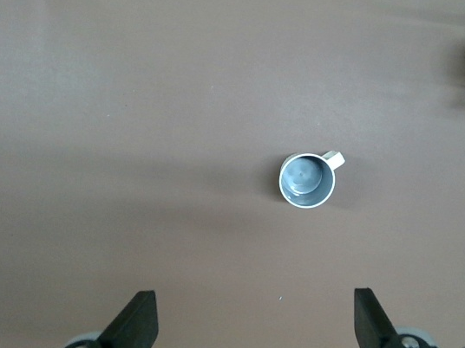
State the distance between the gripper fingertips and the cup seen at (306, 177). 42.7 cm
